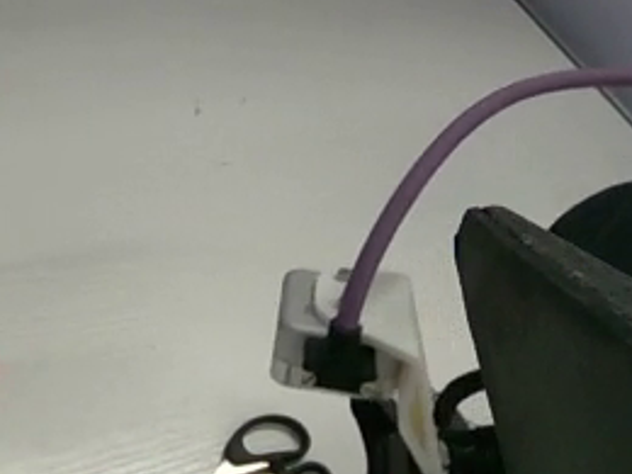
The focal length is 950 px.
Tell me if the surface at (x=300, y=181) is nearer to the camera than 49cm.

no

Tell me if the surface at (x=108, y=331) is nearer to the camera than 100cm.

yes

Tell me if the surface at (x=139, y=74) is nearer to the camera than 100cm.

yes

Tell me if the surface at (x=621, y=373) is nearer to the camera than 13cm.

yes

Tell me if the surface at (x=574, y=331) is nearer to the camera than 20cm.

yes

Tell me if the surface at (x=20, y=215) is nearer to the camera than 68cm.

yes

